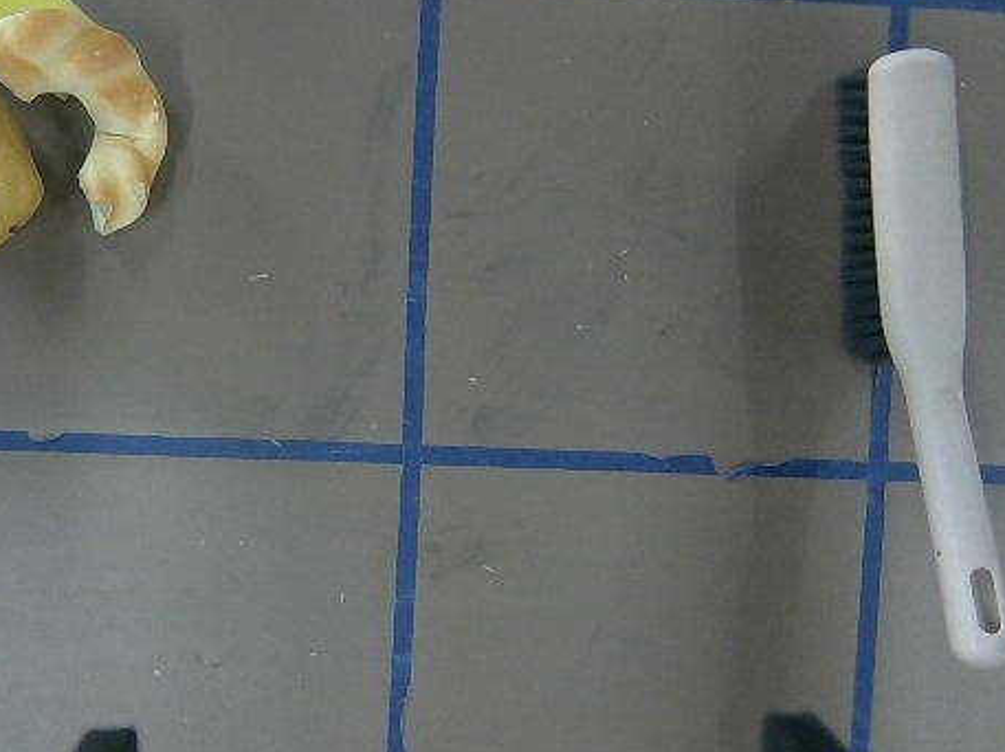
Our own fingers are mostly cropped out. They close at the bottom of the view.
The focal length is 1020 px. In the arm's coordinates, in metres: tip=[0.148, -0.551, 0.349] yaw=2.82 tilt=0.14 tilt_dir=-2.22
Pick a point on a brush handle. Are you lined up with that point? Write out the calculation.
Brush handle: pixel (918, 207)
Spot straight below the gripper: (368, 514)
Gap right in the picture ≈ 0.249 m
Gap up in the picture ≈ 0.137 m
Picture right, in the arm's axes = (cos(yaw), sin(yaw)) = (cos(2.82), sin(2.82)) = (-0.949, 0.316)
Picture up, in the arm's axes = (-sin(yaw), cos(yaw)) = (-0.316, -0.949)
Move = gap right · picture right + gap up · picture up = 0.249 · (-0.949, 0.316) + 0.137 · (-0.316, -0.949) = (-0.280, -0.051) m
Goal = tip + move = (0.148, -0.551) + (-0.280, -0.051) = (-0.132, -0.602) m
Distance to move = √((-0.280)² + (-0.051)²) = 0.285 m
Lined up (within 0.02 m)? 0.285 ≥ 0.02, so no
